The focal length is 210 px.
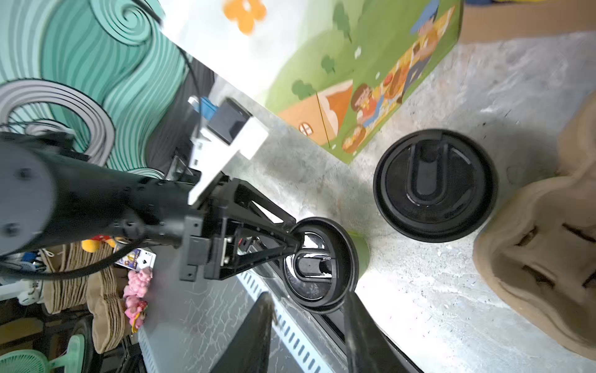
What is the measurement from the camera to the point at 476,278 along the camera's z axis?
0.231 meters

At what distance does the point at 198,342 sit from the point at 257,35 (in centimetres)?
54.5

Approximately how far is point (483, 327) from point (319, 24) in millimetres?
316

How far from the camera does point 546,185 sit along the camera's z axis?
16.2 centimetres

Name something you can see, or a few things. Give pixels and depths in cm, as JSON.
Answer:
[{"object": "brown pulp cup carrier", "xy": [542, 246], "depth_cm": 18.8}]

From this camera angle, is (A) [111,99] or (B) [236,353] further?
(A) [111,99]

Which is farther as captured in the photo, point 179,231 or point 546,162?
point 546,162

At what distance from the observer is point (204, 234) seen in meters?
0.174

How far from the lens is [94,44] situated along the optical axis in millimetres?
426

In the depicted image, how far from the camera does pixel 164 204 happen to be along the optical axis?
184mm

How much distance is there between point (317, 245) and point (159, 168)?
616 millimetres

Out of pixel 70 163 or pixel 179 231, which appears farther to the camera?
pixel 179 231

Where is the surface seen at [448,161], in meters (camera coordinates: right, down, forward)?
(0.106, -0.015, 0.157)

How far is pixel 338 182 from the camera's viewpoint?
33.5cm

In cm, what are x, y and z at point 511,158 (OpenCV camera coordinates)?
(22.5, -2.6, 23.1)

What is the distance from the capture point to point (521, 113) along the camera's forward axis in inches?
9.14

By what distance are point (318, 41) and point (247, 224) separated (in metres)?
0.152

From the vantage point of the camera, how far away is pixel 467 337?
228mm
